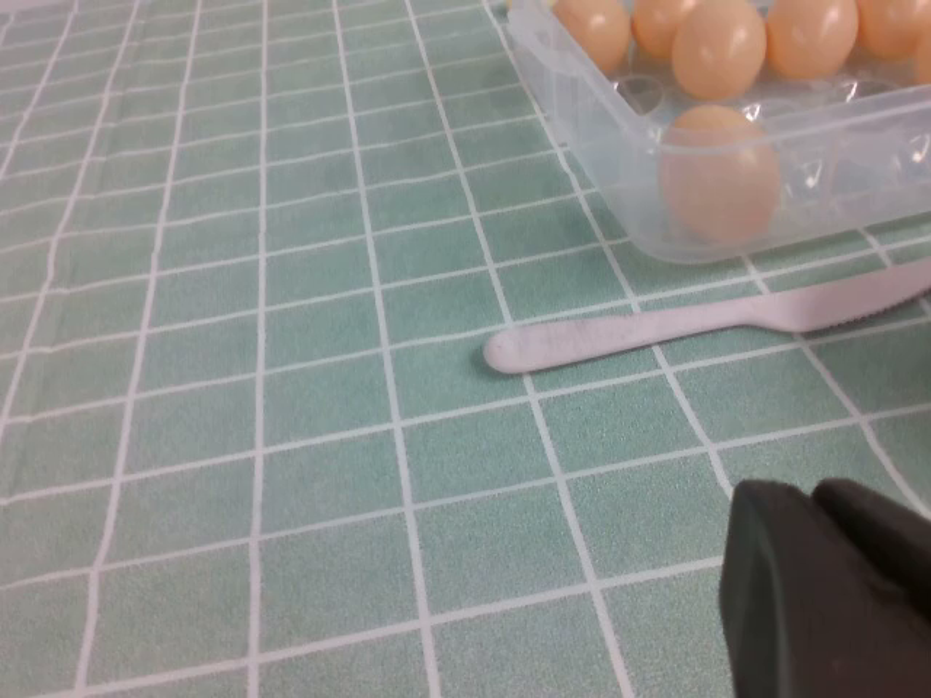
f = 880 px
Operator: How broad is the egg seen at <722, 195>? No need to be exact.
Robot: Something like 4 cm.
